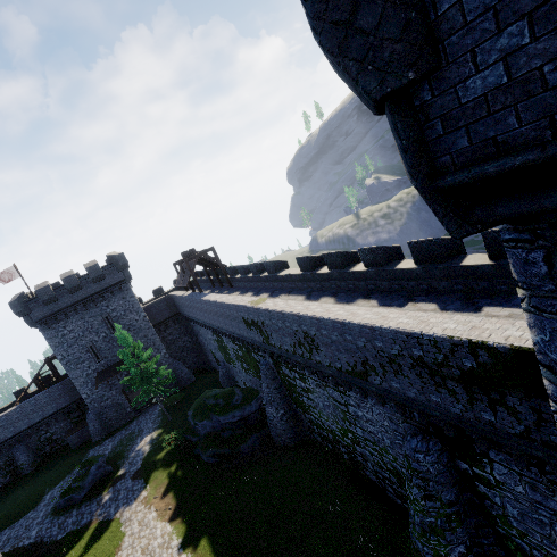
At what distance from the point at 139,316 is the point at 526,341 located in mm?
39436

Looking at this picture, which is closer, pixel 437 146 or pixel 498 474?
pixel 437 146

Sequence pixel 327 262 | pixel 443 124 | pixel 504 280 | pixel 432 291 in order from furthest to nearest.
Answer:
pixel 327 262, pixel 432 291, pixel 504 280, pixel 443 124

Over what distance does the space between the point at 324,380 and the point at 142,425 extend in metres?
27.1

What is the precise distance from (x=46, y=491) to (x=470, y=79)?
136 feet

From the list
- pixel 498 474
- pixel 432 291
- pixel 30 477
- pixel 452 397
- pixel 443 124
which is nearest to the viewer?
pixel 443 124

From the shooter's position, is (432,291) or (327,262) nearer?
(432,291)

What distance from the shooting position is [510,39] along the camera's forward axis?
2.46m

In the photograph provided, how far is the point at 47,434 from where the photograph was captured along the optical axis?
129ft

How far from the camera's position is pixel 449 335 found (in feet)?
27.9

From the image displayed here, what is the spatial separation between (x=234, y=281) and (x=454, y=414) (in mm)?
25691

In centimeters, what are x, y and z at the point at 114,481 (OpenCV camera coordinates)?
(-1327, 1643, 2793)

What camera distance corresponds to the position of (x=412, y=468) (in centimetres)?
1200

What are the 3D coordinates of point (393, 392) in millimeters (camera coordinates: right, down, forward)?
(3649, 3683, 11505)

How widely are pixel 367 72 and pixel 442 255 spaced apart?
11.4 m

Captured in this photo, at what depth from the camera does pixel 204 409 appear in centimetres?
2818

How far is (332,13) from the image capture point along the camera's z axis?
2940 millimetres

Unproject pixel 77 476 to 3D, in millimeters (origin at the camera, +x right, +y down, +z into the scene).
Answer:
(-17181, 17033, 29547)

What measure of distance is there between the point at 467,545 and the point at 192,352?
3867 cm

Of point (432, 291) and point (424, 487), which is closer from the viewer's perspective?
point (424, 487)

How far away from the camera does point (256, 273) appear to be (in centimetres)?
2885

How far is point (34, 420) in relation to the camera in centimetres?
3840

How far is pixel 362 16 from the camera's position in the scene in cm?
290
